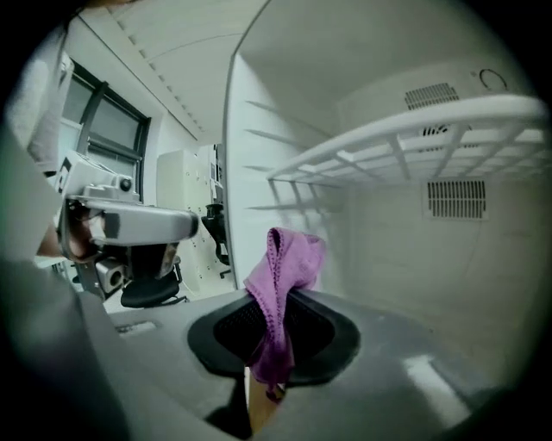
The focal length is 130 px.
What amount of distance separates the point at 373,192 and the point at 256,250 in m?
0.20

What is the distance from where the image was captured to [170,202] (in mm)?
1372

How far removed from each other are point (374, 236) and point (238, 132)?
24.0cm

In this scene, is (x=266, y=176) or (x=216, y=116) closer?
(x=266, y=176)

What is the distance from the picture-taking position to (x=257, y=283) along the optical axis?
8.9 centimetres

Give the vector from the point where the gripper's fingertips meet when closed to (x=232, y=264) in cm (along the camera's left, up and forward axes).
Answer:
(3.5, 1.3, 1.2)

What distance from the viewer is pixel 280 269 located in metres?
0.09

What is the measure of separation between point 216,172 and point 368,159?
395.5cm

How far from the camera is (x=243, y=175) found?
4.55 inches

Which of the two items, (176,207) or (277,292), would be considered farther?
(176,207)

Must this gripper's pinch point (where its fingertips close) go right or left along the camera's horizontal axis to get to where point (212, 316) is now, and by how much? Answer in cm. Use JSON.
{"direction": "left", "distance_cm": 2.6}

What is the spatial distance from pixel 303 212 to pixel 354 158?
0.281ft

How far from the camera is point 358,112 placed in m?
0.17

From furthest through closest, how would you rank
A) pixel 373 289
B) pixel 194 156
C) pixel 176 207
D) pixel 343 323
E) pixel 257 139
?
pixel 194 156, pixel 176 207, pixel 373 289, pixel 257 139, pixel 343 323

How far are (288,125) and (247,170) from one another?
8.6 cm

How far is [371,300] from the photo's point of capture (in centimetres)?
18.8

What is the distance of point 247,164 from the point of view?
0.12m

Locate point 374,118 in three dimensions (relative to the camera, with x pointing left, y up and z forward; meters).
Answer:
(-0.164, 0.176, 0.153)

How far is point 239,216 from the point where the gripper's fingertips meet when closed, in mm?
65

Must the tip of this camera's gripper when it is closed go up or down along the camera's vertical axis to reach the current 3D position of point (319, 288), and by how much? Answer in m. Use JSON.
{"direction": "down", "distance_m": 0.045}

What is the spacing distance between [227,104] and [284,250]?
0.16 m

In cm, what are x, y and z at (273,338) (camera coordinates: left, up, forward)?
(0.2, -8.8, 8.1)

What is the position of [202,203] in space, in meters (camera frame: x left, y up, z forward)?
(1.200, 0.314, 1.934)

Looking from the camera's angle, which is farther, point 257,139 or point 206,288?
point 206,288

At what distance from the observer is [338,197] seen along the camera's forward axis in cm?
19.6

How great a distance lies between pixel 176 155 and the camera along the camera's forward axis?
4.291ft

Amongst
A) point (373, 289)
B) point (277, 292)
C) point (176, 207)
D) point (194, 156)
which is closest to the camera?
point (277, 292)
